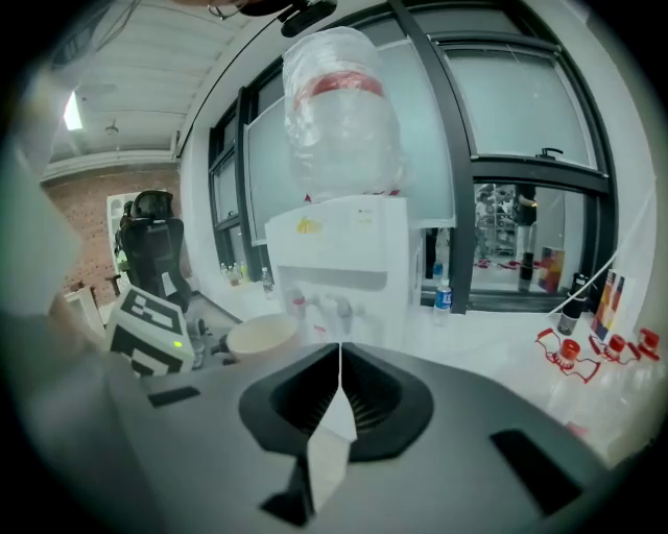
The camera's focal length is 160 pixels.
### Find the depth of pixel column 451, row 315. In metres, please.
I'd say 0.616 metres.

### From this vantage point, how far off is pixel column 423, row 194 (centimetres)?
The depth is 66.5 centimetres.

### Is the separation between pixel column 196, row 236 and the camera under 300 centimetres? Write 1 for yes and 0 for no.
1

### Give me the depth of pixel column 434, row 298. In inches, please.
Depth: 27.4 inches.

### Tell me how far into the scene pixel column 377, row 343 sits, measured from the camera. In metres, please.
It's 0.275 metres away.

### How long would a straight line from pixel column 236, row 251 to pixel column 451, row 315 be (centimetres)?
The distance is about 226.0 centimetres.

